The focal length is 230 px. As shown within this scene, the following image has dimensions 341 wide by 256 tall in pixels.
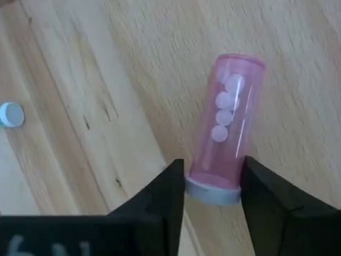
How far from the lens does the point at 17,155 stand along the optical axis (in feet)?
0.920

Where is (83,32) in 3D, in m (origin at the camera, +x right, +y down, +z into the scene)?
(-0.096, -0.107, 0.266)

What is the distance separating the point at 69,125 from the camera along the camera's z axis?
10.77 inches

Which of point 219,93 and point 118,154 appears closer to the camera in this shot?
point 219,93

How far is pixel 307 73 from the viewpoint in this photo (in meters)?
0.111

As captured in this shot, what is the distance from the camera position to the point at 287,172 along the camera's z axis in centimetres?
11.5

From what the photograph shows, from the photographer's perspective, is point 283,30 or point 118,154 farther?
point 118,154

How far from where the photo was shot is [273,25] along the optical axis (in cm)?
11.0

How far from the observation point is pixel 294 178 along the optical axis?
0.114 metres

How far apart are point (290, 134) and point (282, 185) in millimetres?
50

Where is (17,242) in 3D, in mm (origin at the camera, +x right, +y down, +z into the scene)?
(-25, 19, 39)

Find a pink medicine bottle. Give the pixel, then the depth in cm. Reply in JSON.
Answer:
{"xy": [226, 137], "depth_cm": 9.6}

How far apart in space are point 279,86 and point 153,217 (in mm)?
90

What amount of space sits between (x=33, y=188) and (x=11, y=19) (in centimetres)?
19.4

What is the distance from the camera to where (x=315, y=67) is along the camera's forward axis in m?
0.110

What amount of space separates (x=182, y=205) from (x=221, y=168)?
0.95 inches

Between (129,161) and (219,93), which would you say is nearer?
(219,93)

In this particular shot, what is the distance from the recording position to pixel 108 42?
0.264 m
